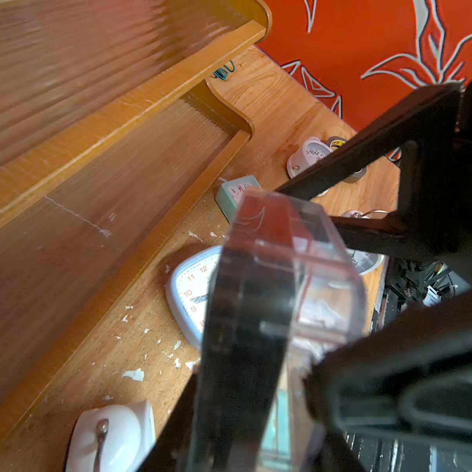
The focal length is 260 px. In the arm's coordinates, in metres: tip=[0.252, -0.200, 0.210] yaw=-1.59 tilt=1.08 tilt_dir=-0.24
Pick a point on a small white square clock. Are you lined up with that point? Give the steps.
Small white square clock: pixel (230, 195)
Where the gripper would land, going straight down: (168, 397)
Error right in the image ≈ 0.041 m
Error up in the image ≈ 0.215 m
Image right, in the arm's axes = (cos(yaw), sin(yaw)) = (cos(-1.59), sin(-1.59)) = (-0.019, -1.000)
Image up, in the arm's axes = (-sin(yaw), cos(yaw)) = (1.000, -0.019)
Move = error right × image right + error up × image up = 0.041 × (-0.019, -1.000) + 0.215 × (1.000, -0.019) = (0.214, -0.045) m
Target = tip + move = (0.252, -0.200) + (0.214, -0.045) = (0.466, -0.245) m
Length of the move = √(0.214² + (-0.045)²) = 0.219 m
Lined up (within 0.02 m)? 0.219 ≥ 0.02, so no
